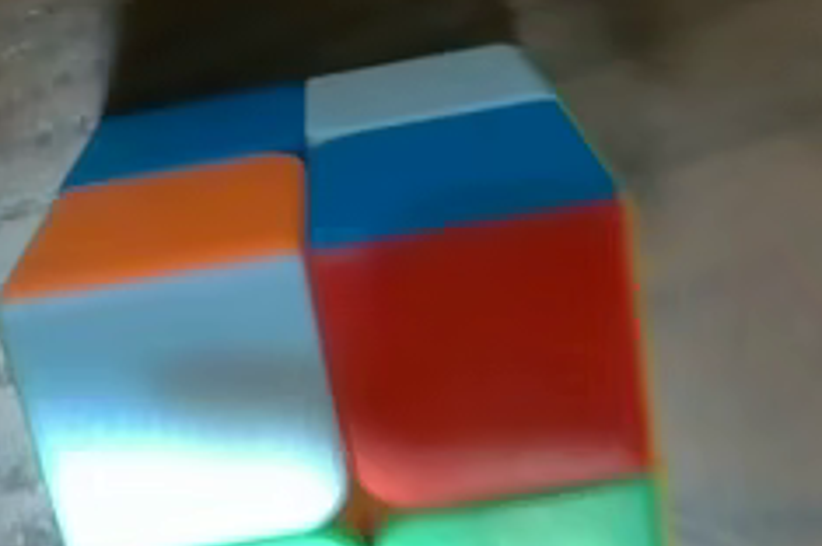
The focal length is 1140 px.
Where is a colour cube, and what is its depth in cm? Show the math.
Pixel: (320, 337)
Endpoints: (45, 466), (641, 362)
Size in pixels = √((641 − 45)² + (466 − 362)²) = 605 px
True size ≈ 4.8 cm
Depth = focal length × true size ÷ size in pixels = 1140 × 4.8 ÷ 605 = 9.0 cm
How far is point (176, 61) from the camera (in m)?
0.131
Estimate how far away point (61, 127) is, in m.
0.134
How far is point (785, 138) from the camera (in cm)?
13.5
